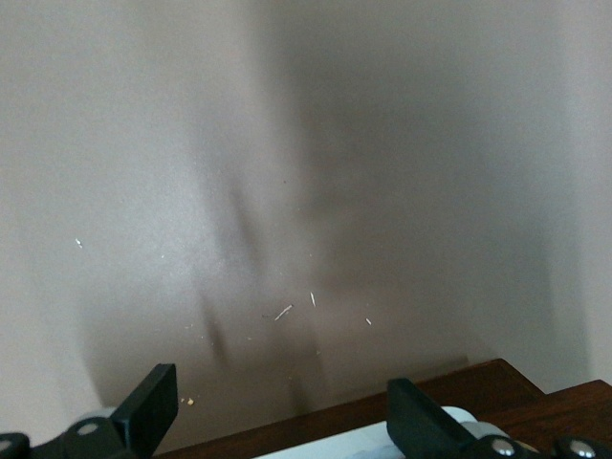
What's nearer the camera in this picture, point [90, 229] or point [549, 274]? Answer in a sentence. Pretty sure it's point [90, 229].
Measure how far point [549, 274] and point [90, 229] are from each other. Tell me briefly. 13.6 inches or so.
If you measured straight from point [309, 393] to point [199, 193] with a ruler, what would you get? Tell me briefly. approx 6.9 inches
need distance point [307, 119] to point [195, 64]
Tell me briefly. Best guess: 3.2 inches.
Estimate the distance between the camera and point [309, 393]. Tell me briefly. 11.4 inches.
So how far away from us is point [199, 193] in this picture? Tell me briefly. 10.0 inches or so.
i need the depth for point [307, 119]
Tell me briefly. 10.0 inches, roughly.
